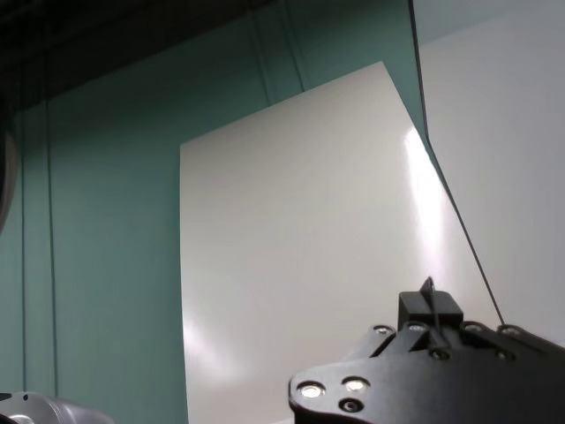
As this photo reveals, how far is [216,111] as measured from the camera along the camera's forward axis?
2.065 metres

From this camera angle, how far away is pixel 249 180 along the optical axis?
178.7 cm

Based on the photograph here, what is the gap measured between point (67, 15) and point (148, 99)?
2.323 ft

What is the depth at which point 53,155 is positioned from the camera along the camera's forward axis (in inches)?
89.14

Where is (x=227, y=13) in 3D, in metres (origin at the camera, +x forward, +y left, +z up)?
(2.208, 0.260, 0.844)

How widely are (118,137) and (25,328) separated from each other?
2.661ft

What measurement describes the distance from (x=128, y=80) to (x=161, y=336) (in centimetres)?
111.9

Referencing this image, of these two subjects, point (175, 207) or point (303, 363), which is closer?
point (303, 363)

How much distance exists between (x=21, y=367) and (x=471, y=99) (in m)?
1.863

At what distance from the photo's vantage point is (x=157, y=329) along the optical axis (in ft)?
5.899

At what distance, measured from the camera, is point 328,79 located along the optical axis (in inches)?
76.87

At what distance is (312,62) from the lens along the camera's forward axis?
6.568 ft

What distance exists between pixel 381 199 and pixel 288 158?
38.0 centimetres

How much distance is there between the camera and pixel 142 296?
1.867 m

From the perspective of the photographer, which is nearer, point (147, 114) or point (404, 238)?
point (404, 238)

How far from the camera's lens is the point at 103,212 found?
207.0 cm

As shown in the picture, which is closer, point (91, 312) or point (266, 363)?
point (266, 363)

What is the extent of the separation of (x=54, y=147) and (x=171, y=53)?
0.637m

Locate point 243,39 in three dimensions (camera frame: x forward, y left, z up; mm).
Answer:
(2143, 190, 719)

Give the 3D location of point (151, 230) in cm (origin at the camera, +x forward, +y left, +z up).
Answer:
(196.0, 51.0, -4.2)

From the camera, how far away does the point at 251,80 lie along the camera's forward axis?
81.24 inches
